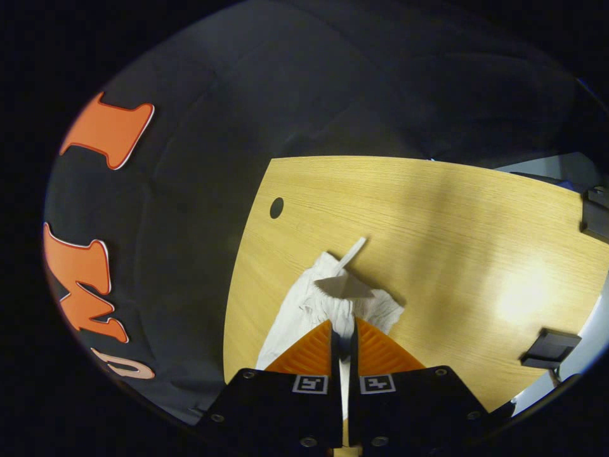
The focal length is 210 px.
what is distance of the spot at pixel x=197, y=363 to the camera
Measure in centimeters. Close to 56.7 cm.
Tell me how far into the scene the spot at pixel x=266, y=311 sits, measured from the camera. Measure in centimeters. About 40.6 cm.
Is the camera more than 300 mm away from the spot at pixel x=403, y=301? Nope
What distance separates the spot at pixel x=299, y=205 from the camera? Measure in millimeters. I'd estimate 401 mm.
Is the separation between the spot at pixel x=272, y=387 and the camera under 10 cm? Yep
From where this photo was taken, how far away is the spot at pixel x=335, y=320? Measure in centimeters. 12.6 cm, roughly.
